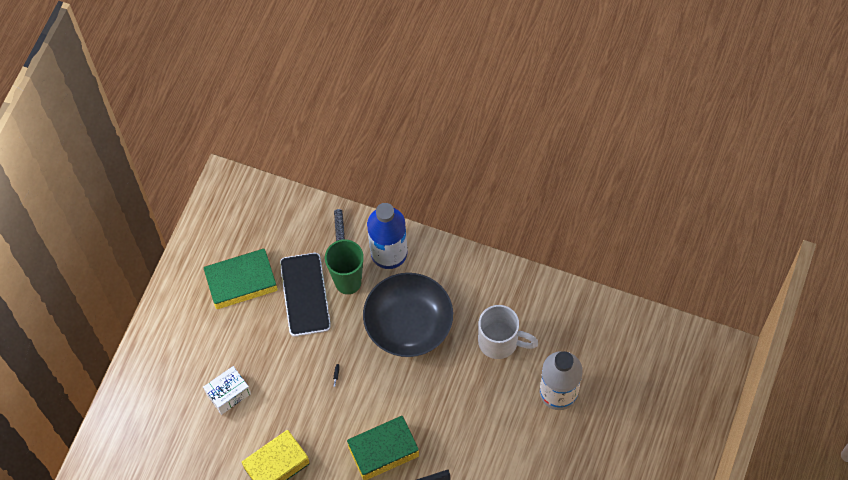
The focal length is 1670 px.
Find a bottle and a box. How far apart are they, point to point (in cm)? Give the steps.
Bottle: pixel (560, 380), depth ≈ 268.5 cm
Box: pixel (227, 390), depth ≈ 277.8 cm
Offset in the image plane ≈ 54.8 cm
Depth offset = 277.8 - 268.5 = 9.3 cm
Distance = sqrt(offset in the image plane^2 + depth offset^2) = sqrt(54.8^2 + 9.3^2) = 55.6 cm
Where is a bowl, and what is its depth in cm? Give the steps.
Location: (408, 314)
Edges: (363, 315), (452, 315)
Size in pixels = 452 - 363 = 89 px
True size ≈ 15.2 cm
Distance = focal length * true size / size in pixels = 1670 * 15.2 / 89 = 285.2 cm
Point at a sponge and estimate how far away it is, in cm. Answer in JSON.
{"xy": [277, 459], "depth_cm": 273.0}
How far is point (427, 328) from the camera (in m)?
2.854
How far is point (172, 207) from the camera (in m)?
3.641
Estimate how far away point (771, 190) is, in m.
3.628
